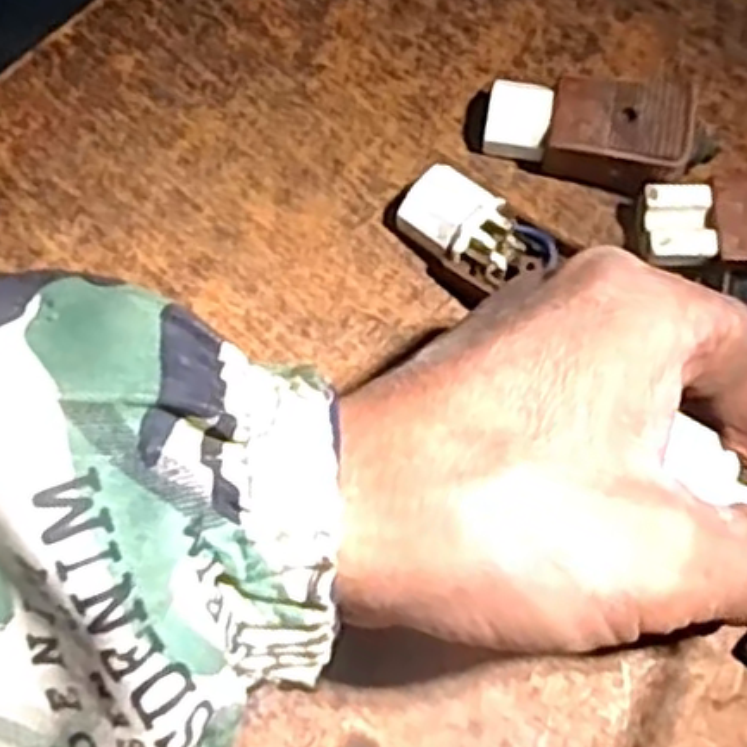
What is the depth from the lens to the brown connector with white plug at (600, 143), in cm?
31.2
